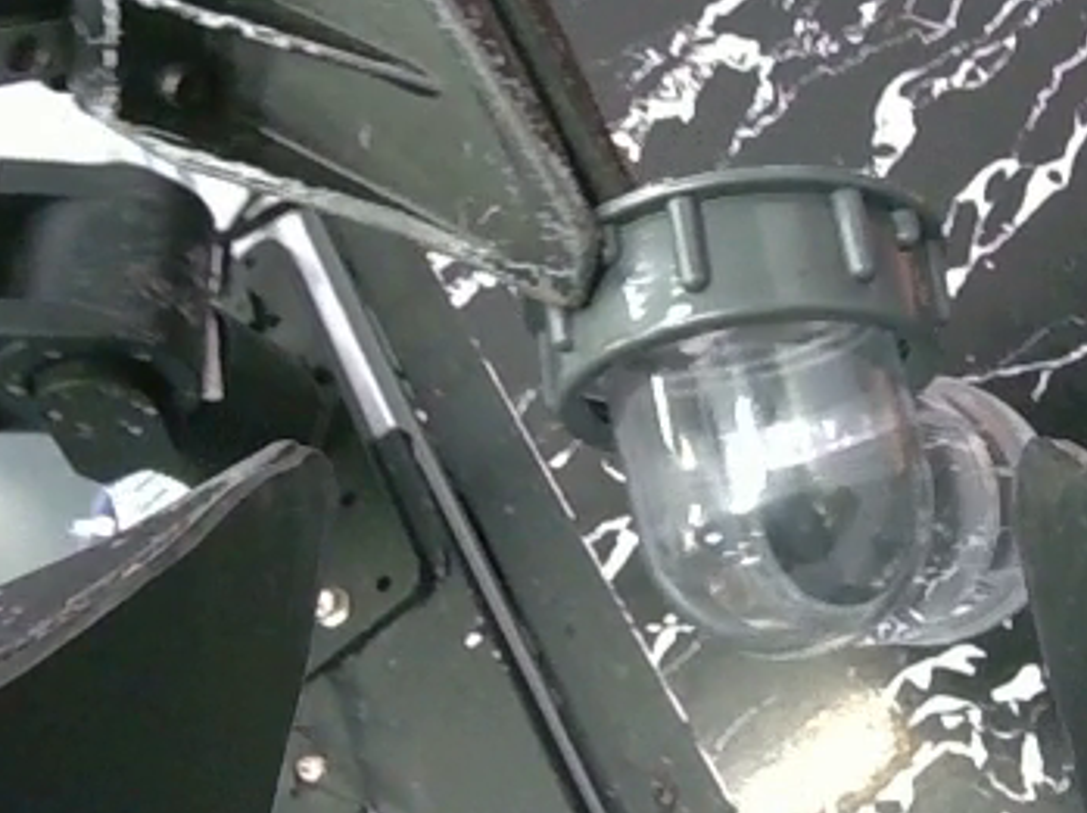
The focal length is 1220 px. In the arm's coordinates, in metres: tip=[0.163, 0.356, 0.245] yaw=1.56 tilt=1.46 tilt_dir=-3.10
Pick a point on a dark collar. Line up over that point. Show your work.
Dark collar: pixel (742, 275)
Spot straight below the gripper: (756, 548)
Error right in the image ≈ 0.009 m
Error up in the image ≈ 0.030 m
Image right, in the arm's axes = (cos(yaw), sin(yaw)) = (cos(1.56), sin(1.56)) = (0.011, 1.000)
Image up, in the arm's axes = (-sin(yaw), cos(yaw)) = (-1.000, 0.011)
Move = error right × image right + error up × image up = 0.009 × (0.011, 1.000) + 0.030 × (-1.000, 0.011) = (-0.030, 0.009) m
Goal = tip + move = (0.163, 0.356) + (-0.030, 0.009) = (0.133, 0.365) m
Distance to move = √((-0.030)² + 0.009²) = 0.031 m
Lined up to begin with (within 0.02 m)? 0.031 ≥ 0.02, so no
